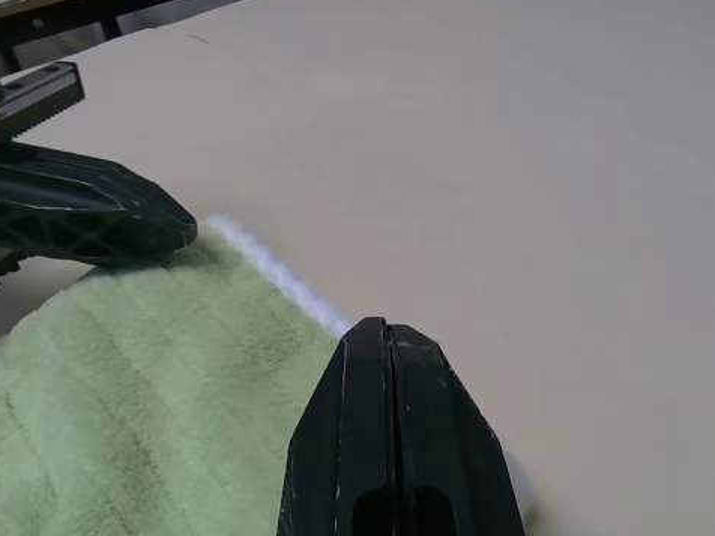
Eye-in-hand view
The depth offset of pixel <610, 286> relative to pixel <232, 523> is 10.0 cm.
In this image, the depth of pixel <84, 319> is roughly 20.4 cm.
In this photo, of pixel <712, 95> and pixel <218, 87>, the one closer to the camera is pixel <712, 95>.
From the lens, pixel <68, 143> is about 38.1 cm away.
The segment joining pixel <218, 87> and pixel <57, 467> has a length of 35.8 cm.
